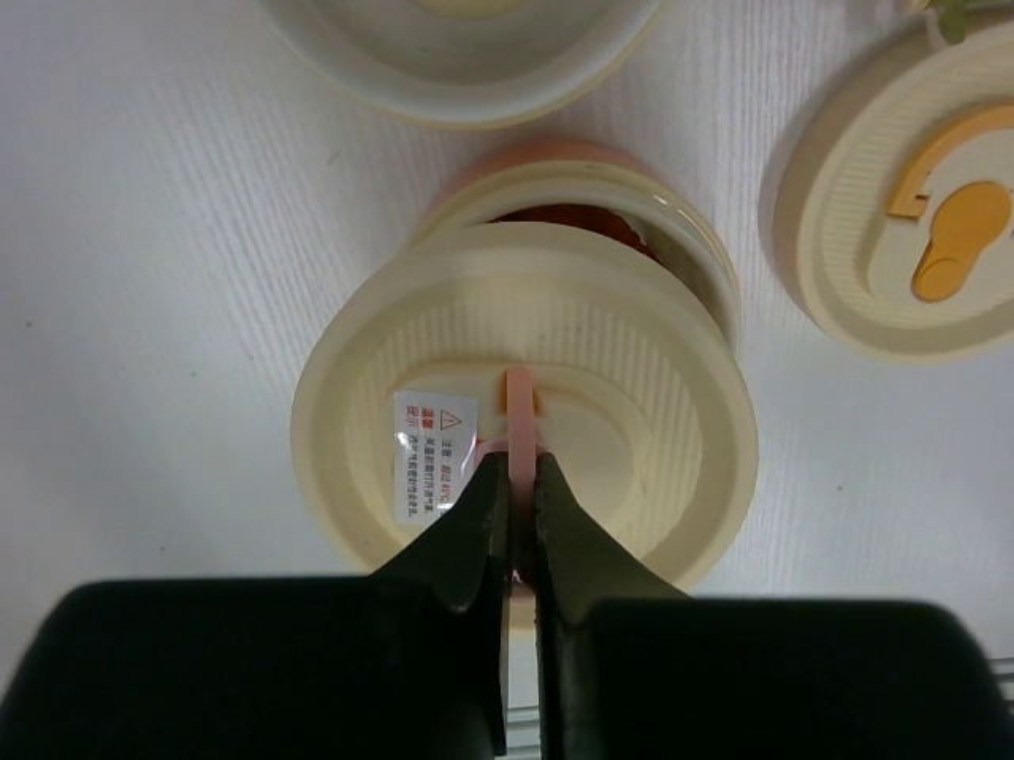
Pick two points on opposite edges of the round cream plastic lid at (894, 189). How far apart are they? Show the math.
True size ≈ 10.8 cm
Endpoints: (894, 43), (894, 358)
Size in pixels = 358 − 43 = 315 px
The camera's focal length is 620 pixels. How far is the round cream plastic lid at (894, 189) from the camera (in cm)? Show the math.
Depth = focal length × true size ÷ size in pixels = 620 × 10.8 ÷ 315 = 21.3 cm
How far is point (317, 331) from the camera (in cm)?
24.7
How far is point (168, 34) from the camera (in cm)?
19.0
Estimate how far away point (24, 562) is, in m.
0.322
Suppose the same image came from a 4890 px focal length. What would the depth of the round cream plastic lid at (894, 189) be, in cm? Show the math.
Depth = focal length × true size ÷ size in pixels = 4890 × 10.8 ÷ 315 = 167.7 cm
